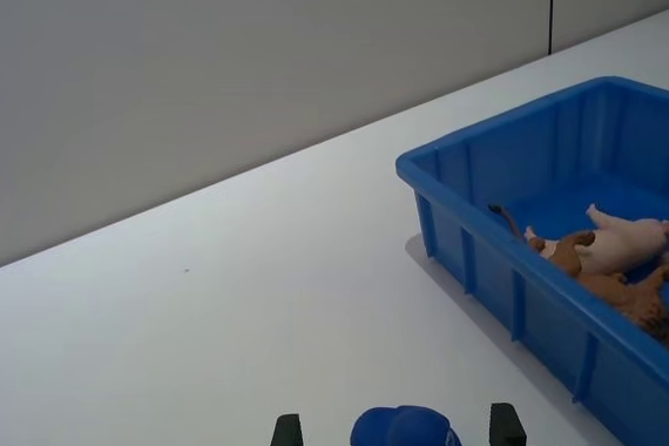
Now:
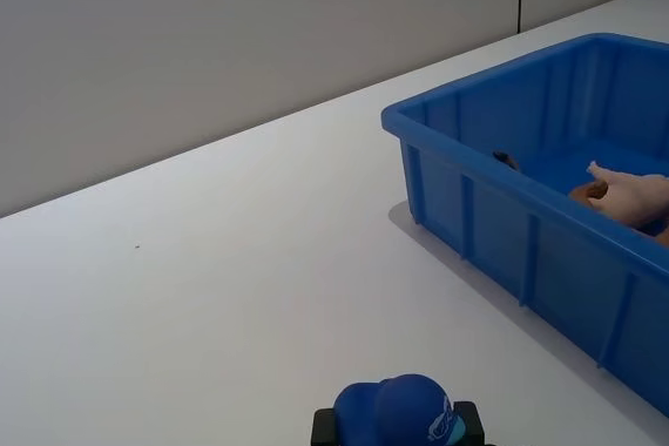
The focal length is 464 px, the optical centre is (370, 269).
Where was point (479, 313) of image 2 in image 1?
[477, 346]
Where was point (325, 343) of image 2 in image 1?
[342, 367]
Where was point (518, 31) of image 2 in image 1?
[549, 52]
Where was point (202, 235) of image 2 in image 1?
[242, 261]
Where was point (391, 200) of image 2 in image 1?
[408, 232]
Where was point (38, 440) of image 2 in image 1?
[107, 440]
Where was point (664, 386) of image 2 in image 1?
[625, 425]
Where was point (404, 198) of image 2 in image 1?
[419, 232]
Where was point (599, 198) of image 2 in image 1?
[587, 246]
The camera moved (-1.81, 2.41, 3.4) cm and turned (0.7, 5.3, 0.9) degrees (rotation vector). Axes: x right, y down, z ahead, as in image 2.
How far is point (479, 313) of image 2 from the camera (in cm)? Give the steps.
Same point in image 1: (477, 346)
Lens distortion: small
With the camera's turn undone = (477, 346) rotated by (-0.7, -5.3, -0.9) degrees = (434, 349)
Disparity in x = 434 - 479 = -45 px
Pixels from centre = 434 - 370 = 64 px
Depth = (focal length * move right - pixels from centre * move ahead) / disparity = (464 * (-1.81) - 64 * 3.4) / (-45) = (-839.84 - 217.6) / (-45) = -1057.44 / (-45) = 23.5 cm
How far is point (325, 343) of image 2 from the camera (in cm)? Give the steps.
Same point in image 1: (342, 367)
Lens distortion: small
With the camera's turn undone = (342, 367) rotated by (-0.7, -5.3, -0.9) degrees = (300, 375)
Disparity in y = 375 - 343 = 32 px
Pixels from centre = 375 - 269 = 106 px
Depth = (focal length * move down - pixels from centre * move ahead) / disparity = (464 * 2.41 - 106 * 3.4) / 32 = (1118.24 - 360.4) / 32 = 757.84 / 32 = 23.7 cm
